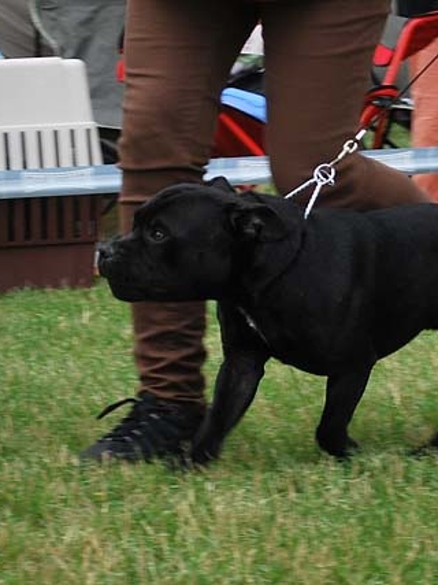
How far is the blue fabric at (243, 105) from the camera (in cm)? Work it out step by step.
Opposite edges: (222, 91), (266, 110)
Actual size: about 22.2 cm
Size in pixels = sqrt((266 - 222)^2 + (110 - 91)^2) = 48 px
Focal length: about 3140 px
Depth = focal length * actual size / size in pixels = 3140 * 22.2 / 48 = 1452.2 cm
